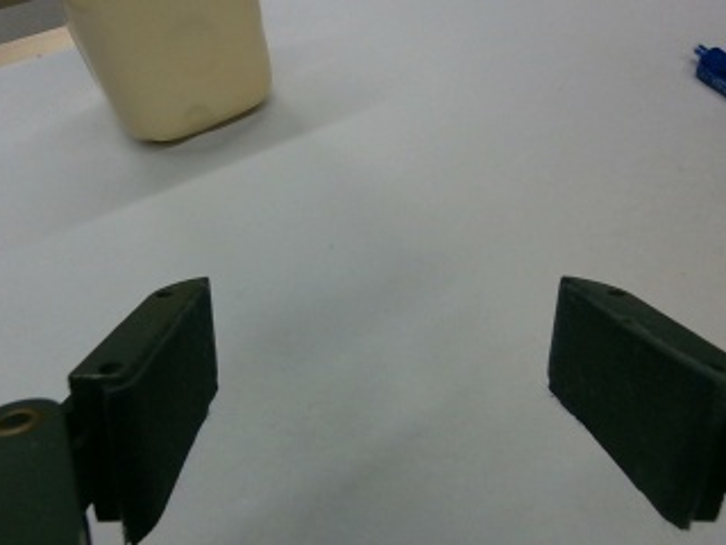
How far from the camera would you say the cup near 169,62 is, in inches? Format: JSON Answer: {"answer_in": 8.5}
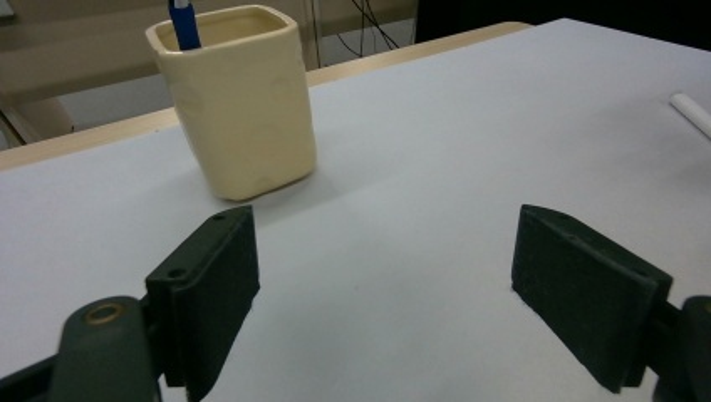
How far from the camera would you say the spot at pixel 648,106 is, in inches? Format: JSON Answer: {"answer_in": 13.5}
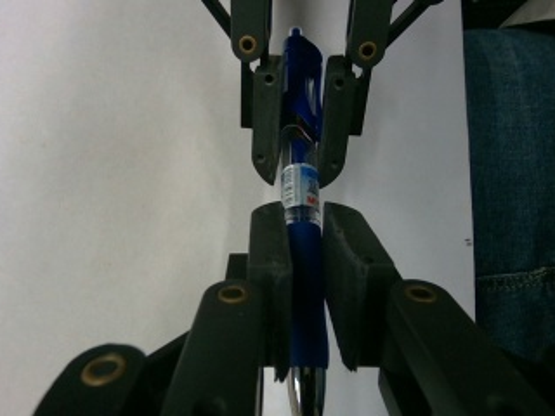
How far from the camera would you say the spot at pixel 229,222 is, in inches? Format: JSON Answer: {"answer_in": 6.2}
